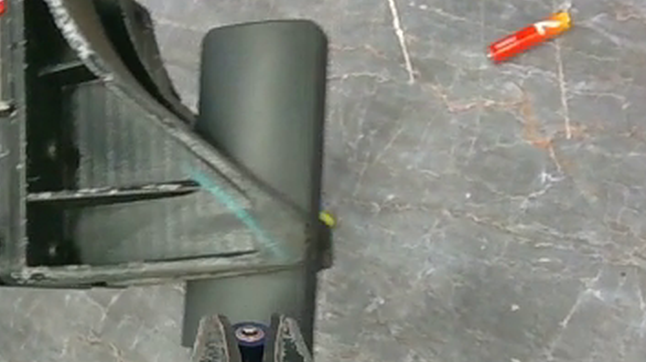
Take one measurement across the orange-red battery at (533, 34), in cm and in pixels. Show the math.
Physical size ≈ 4.5 cm
Edge pixels: (489, 56), (569, 17)
Size in the image = √((569 - 489)² + (56 - 17)²) = 89 px
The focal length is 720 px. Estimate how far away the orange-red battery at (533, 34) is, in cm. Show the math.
Depth = focal length × physical size / size in the image = 720 × 4.5 / 89 = 36.4 cm
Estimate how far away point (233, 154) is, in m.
0.20
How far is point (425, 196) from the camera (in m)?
0.37
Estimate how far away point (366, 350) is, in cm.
35.6
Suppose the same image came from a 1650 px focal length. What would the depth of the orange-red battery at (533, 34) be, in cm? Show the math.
Depth = focal length × physical size / size in the image = 1650 × 4.5 / 89 = 83.4 cm
